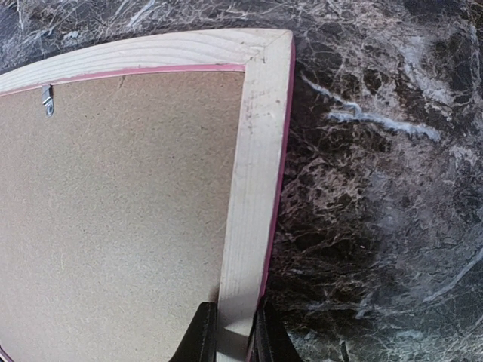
In this wrist-cam shot, is the small metal clip on the left or the right side of the fingers?
=> left
up or down, end-effector frame, gripper line to the small metal clip, how far
Give it in centimeters. Digits only. Count down as positive.
=> -8.1
remaining fingertip advance to the small metal clip, in centimeters? Digits only.
=> 6.5
